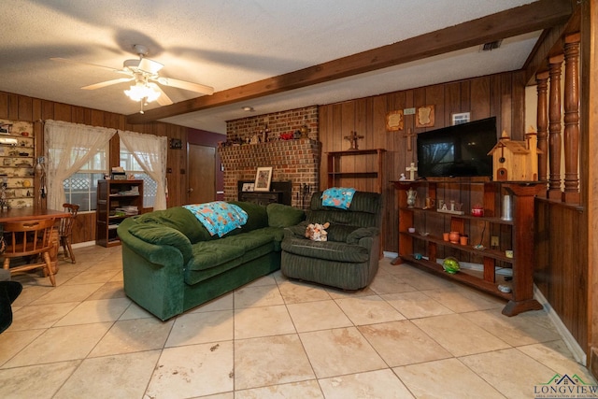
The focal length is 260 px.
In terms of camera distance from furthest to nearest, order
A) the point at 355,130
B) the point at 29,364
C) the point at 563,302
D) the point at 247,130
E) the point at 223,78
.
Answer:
the point at 247,130 > the point at 355,130 > the point at 223,78 > the point at 563,302 > the point at 29,364

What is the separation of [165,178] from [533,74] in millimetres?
6014

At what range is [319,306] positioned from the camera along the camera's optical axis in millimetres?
2340

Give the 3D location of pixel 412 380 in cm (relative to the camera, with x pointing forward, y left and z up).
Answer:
(146, -64, -102)

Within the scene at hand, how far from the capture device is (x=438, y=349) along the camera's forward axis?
174 centimetres

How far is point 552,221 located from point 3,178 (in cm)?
662

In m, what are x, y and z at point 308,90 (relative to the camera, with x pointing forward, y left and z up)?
(3.71, -0.14, 1.57)

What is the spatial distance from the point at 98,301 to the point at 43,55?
8.35 feet

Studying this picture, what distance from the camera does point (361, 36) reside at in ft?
7.69

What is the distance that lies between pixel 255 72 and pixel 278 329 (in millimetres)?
2757

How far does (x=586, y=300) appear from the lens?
1.57 m

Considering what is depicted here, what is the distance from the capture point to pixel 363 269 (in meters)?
2.58

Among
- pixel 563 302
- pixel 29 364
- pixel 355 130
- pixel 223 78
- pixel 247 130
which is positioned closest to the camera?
pixel 29 364

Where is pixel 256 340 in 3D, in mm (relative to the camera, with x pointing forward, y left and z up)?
(1826, 300, -997)

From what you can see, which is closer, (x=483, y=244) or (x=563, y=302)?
(x=563, y=302)

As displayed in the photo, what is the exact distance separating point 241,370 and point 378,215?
2234 millimetres

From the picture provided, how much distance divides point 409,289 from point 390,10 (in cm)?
256

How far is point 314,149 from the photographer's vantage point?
4340mm

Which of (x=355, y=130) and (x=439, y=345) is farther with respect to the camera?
(x=355, y=130)

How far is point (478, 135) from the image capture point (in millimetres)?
2852

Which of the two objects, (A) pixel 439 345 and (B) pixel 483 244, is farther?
(B) pixel 483 244

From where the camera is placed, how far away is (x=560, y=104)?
218 cm

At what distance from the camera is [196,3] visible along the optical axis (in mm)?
1902
